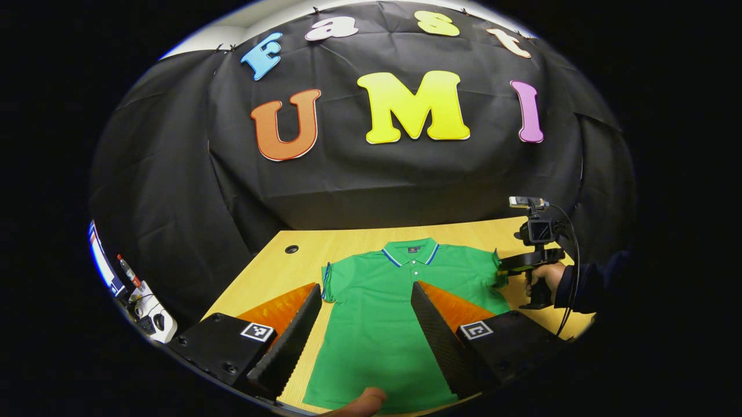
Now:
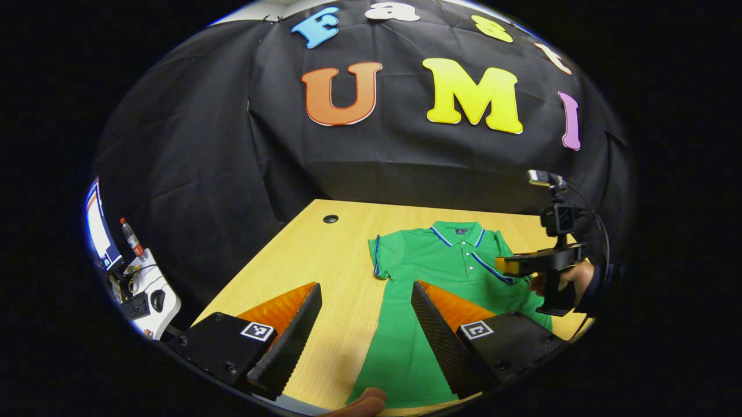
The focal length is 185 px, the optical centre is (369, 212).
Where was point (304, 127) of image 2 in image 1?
[258, 164]
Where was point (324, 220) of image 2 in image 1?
[286, 251]
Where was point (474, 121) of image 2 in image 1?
[415, 136]
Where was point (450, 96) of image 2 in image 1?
[387, 113]
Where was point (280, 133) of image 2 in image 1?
[239, 171]
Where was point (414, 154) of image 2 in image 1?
[359, 179]
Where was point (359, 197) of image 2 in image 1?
[317, 224]
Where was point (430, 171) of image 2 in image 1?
[378, 193]
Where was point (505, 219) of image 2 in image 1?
[465, 228]
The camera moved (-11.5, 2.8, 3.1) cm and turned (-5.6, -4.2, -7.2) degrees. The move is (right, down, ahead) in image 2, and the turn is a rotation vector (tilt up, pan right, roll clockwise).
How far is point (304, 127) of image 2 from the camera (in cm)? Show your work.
Match in image 1: (258, 164)
Lens distortion: too large to triangulate
Depth by eye ≈ 58.7 cm
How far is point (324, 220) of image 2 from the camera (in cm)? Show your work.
Match in image 1: (286, 251)
Lens distortion: too large to triangulate
Depth by eye ≈ 60.1 cm
